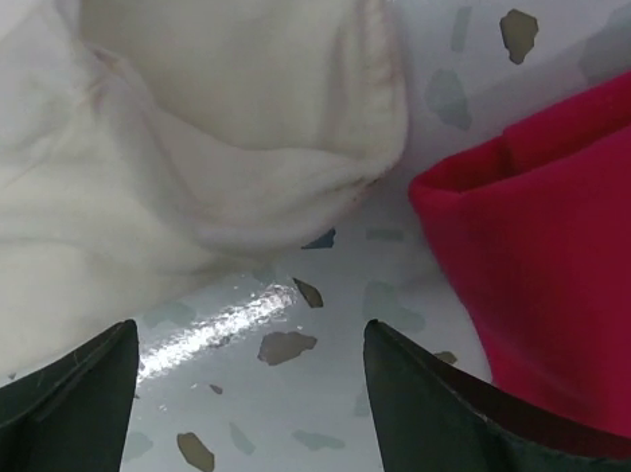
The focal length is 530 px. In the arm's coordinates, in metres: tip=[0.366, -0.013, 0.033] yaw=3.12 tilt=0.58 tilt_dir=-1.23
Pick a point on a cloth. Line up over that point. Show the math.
Cloth: pixel (45, 163)
Where the gripper would land: (268, 300)
Error right in the picture ≈ -0.064 m
Error up in the picture ≈ 0.045 m
Picture right, in the arm's axes = (cos(yaw), sin(yaw)) = (cos(3.12), sin(3.12)) = (-1.000, 0.022)
Picture up, in the arm's axes = (-sin(yaw), cos(yaw)) = (-0.022, -1.000)
Move = error right × picture right + error up × picture up = -0.064 × (-1.000, 0.022) + 0.045 × (-0.022, -1.000) = (0.063, -0.046) m
Goal = tip + move = (0.366, -0.013) + (0.063, -0.046) = (0.429, -0.059) m
Distance to move = √(0.063² + (-0.046)²) = 0.078 m
Already lined up (within 0.02 m)? 0.078 ≥ 0.02, so no
